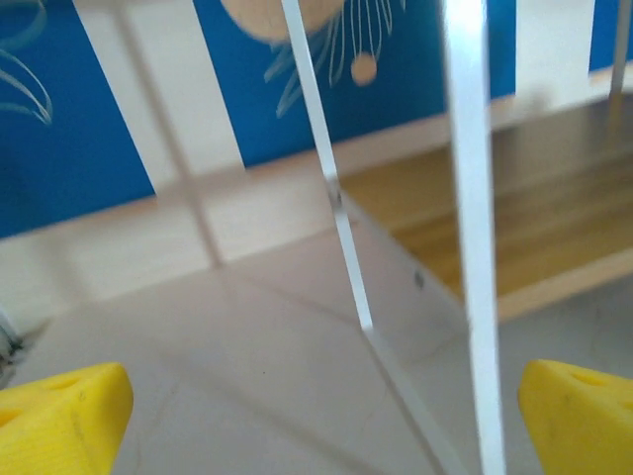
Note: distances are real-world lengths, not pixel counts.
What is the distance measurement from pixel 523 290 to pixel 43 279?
0.60 m

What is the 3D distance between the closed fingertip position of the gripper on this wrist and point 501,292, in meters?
0.09

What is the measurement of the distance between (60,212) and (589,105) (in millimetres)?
600

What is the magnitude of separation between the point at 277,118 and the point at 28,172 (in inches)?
12.52

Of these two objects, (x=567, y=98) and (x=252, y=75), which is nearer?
(x=252, y=75)

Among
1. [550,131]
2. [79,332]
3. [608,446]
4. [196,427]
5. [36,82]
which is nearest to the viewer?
[608,446]

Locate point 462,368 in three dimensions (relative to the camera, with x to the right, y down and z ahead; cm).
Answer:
(12.0, 10.9, 31.9)

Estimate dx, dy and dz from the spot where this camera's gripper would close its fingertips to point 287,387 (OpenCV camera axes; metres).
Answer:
(-0.028, 0.099, 0.251)

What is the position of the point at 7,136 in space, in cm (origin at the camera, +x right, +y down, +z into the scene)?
(-36.9, -12.0, 45.8)

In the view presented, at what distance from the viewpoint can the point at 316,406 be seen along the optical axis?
1.048 ft

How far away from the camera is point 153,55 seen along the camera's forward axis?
460mm

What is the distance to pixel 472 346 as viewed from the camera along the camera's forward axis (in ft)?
0.51

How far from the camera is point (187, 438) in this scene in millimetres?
318

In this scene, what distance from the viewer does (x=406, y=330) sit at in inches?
14.69

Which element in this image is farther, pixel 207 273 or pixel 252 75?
pixel 207 273

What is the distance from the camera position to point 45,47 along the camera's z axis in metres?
0.43

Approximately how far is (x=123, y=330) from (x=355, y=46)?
0.47 metres

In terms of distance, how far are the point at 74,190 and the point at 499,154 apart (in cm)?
49.4

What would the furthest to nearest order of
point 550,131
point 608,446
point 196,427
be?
1. point 196,427
2. point 550,131
3. point 608,446

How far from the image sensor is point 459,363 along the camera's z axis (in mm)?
324

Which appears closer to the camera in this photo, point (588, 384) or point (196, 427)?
point (588, 384)

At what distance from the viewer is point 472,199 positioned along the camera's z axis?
13.0 cm

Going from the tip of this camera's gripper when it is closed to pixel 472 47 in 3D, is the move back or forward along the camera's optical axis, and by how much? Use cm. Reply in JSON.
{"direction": "forward", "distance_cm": 2.0}

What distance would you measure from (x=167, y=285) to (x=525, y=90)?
60.8 cm

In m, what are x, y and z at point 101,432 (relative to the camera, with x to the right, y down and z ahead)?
(-0.047, 0.043, 0.084)

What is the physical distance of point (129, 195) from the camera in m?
0.51

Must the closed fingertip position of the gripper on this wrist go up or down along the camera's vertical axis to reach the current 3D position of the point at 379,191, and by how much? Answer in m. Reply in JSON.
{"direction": "up", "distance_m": 0.066}
